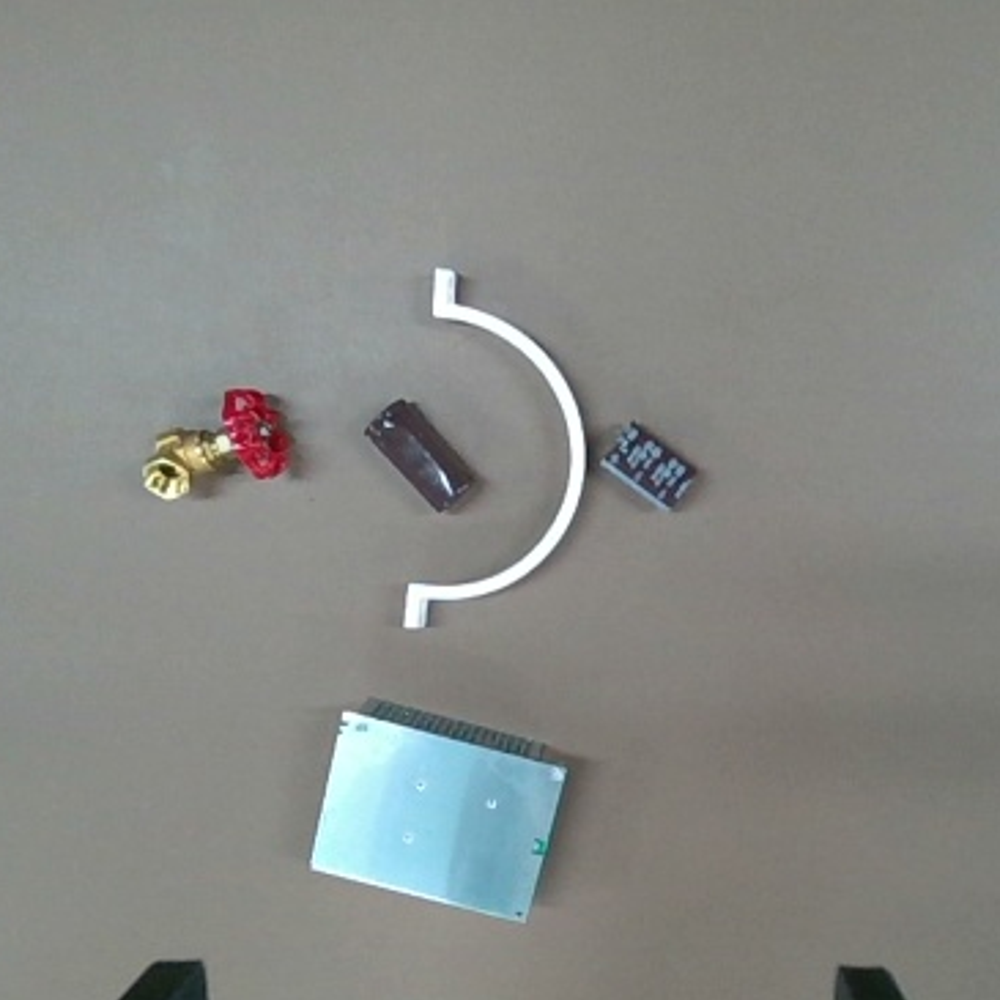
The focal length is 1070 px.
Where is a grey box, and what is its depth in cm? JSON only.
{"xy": [442, 804], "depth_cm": 60.3}
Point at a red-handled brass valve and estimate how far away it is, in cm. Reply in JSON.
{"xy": [253, 439], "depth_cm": 56.6}
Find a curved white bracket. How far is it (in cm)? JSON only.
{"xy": [423, 595], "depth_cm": 59.8}
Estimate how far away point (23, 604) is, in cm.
62.8
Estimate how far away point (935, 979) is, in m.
0.657
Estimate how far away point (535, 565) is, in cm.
59.7
